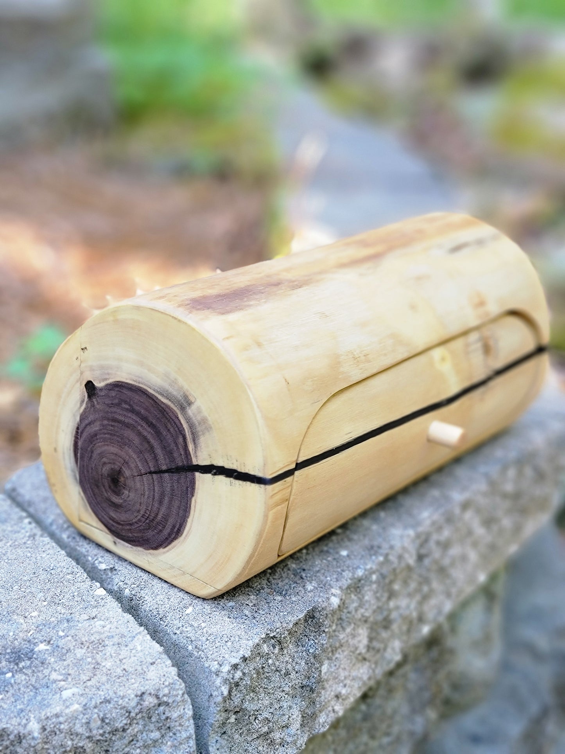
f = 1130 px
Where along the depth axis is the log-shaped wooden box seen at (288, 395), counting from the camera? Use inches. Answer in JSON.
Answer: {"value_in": 17.8}
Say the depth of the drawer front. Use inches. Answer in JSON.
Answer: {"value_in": 20.2}
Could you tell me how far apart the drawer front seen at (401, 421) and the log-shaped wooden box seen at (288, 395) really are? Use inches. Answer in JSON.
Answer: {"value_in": 3.2}
